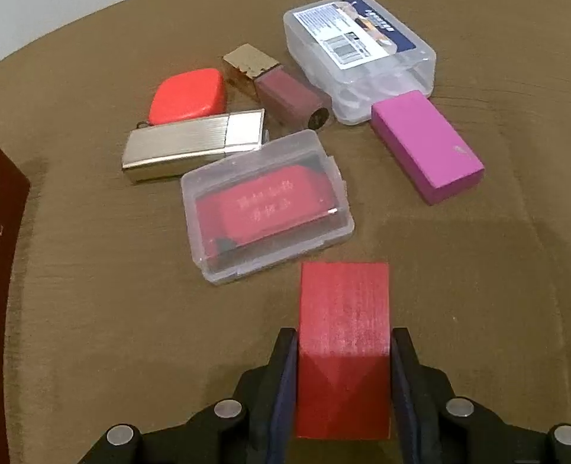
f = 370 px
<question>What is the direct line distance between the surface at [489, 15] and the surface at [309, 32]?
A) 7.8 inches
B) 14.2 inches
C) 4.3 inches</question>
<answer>A)</answer>
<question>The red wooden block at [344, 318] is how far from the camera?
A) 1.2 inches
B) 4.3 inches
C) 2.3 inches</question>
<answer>B)</answer>
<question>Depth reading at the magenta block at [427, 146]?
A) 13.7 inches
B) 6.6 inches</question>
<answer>B)</answer>
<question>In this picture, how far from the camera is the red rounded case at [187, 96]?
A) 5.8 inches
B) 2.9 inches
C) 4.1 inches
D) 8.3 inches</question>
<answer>D)</answer>
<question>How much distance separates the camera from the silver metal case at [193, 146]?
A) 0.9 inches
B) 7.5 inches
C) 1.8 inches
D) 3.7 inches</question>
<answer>B)</answer>
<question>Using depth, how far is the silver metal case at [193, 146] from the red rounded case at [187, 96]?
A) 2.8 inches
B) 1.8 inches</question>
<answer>B)</answer>
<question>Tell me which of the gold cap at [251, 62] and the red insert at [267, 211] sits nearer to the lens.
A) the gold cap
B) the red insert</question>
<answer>B)</answer>
